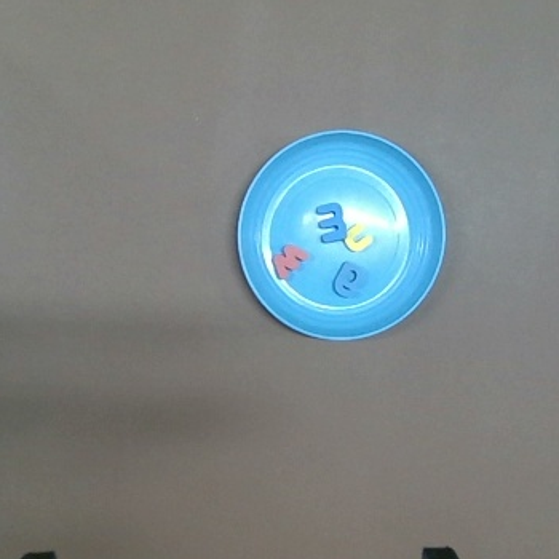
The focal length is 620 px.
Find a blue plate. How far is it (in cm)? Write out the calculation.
Position in the image: (340, 227)
Edges: (342, 131), (342, 339)
Size in the image = 339 - 131 = 208 px
Actual size ≈ 19.6 cm
Distance = focal length * actual size / size in the image = 620 * 19.6 / 208 = 58.4 cm
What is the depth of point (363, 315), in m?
0.606
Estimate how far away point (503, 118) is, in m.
0.595
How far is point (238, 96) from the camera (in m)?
0.591
